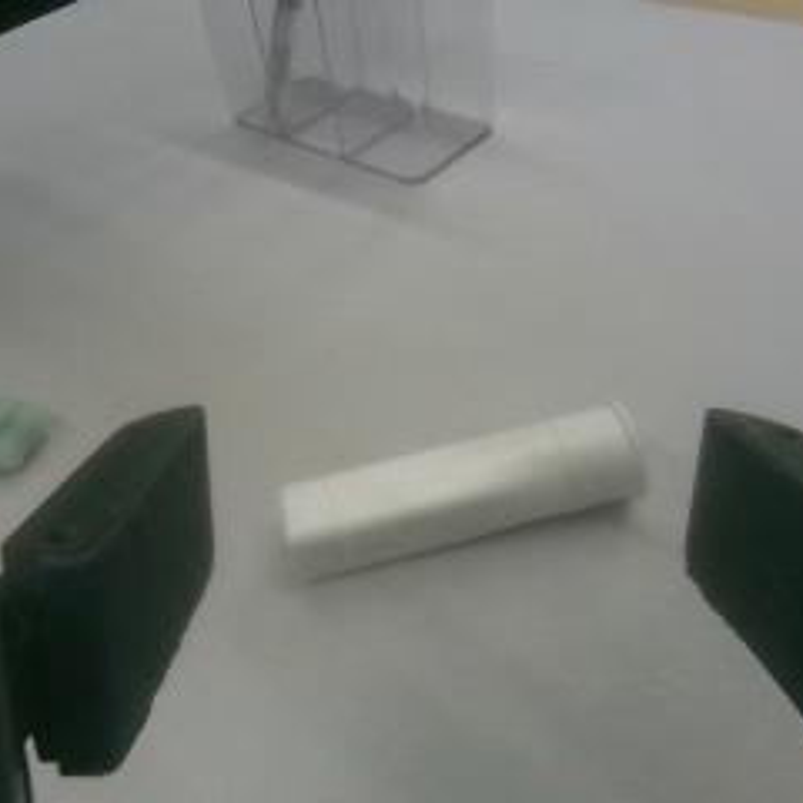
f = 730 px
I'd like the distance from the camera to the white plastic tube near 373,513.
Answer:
176 millimetres or so.
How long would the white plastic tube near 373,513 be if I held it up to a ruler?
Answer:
87 millimetres or so.
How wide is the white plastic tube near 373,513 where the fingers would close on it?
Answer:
It's about 23 millimetres across.
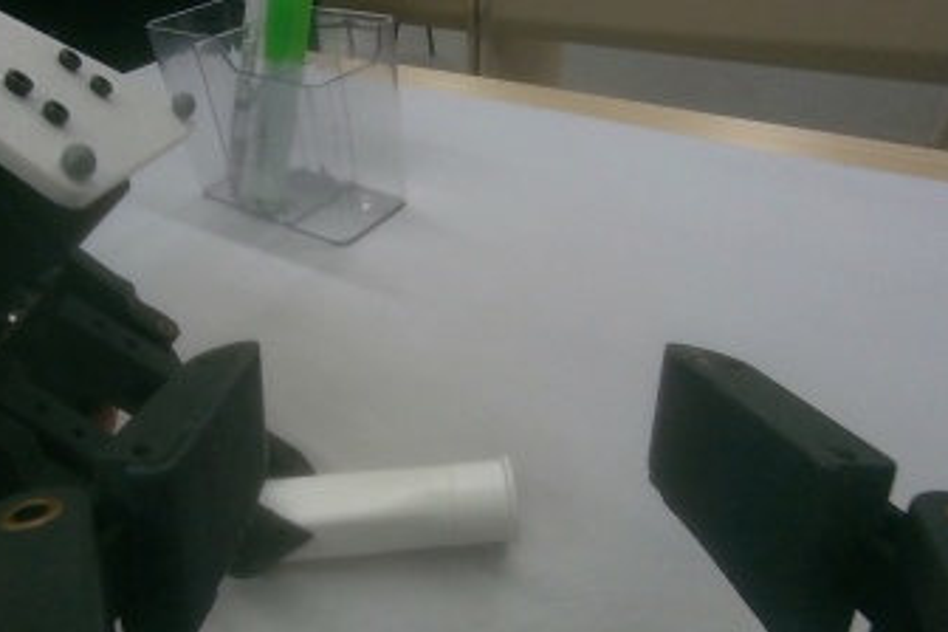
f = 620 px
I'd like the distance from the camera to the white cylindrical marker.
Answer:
184 millimetres or so.
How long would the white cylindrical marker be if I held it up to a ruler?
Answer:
68 millimetres or so.
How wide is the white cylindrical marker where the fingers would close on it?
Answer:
It's about 24 millimetres across.
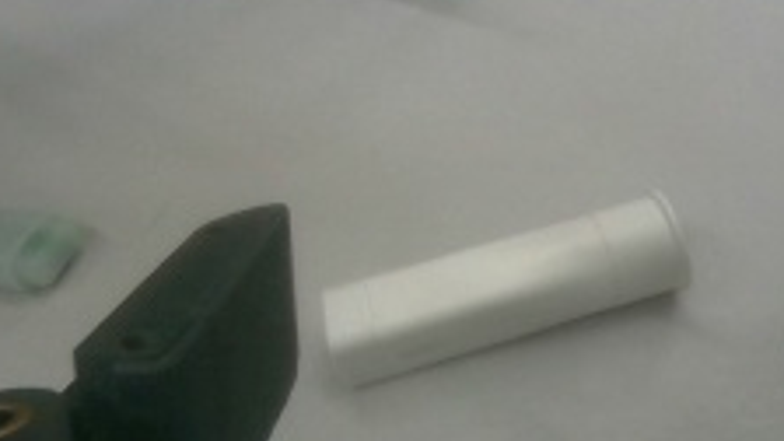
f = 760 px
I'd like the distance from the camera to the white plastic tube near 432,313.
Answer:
181 millimetres or so.
